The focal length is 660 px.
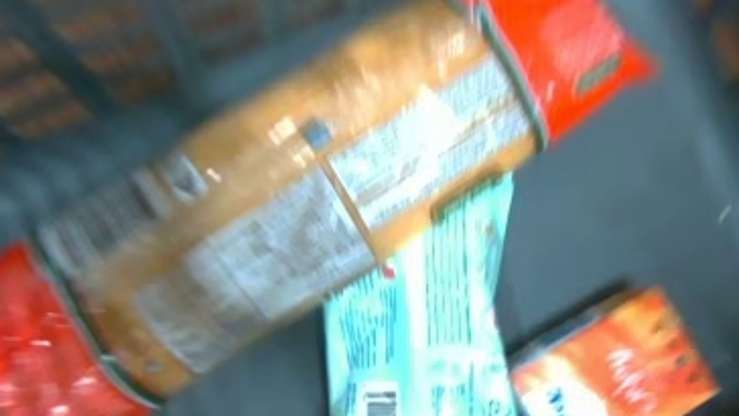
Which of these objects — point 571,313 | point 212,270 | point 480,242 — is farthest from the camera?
point 571,313

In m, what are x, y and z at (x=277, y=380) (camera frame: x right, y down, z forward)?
(-0.038, 0.072, 0.273)

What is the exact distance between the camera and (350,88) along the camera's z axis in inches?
9.86

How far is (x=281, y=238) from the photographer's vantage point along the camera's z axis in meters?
0.24

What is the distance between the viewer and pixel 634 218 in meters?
0.30

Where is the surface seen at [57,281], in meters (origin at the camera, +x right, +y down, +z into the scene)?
(-0.107, 0.026, 0.238)

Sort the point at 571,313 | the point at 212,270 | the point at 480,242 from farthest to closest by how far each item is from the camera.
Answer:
the point at 571,313
the point at 480,242
the point at 212,270

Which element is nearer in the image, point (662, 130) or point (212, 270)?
point (212, 270)

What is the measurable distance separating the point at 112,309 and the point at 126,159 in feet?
0.24

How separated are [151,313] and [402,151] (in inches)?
4.15

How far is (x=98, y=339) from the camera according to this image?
23.2 cm

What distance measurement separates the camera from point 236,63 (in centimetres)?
27.7

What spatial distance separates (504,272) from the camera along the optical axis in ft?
0.94

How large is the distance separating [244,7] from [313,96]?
39 millimetres

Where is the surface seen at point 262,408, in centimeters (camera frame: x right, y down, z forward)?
(-4.4, 8.3, 27.2)

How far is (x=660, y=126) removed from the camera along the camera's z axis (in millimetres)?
302

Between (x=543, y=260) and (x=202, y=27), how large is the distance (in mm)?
168

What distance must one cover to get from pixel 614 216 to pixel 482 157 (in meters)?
0.08

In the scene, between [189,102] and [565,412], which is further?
[189,102]

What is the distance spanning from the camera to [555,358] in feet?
0.85

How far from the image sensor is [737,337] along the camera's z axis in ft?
0.95

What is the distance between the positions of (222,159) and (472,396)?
13.0 cm

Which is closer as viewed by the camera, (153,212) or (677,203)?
(153,212)
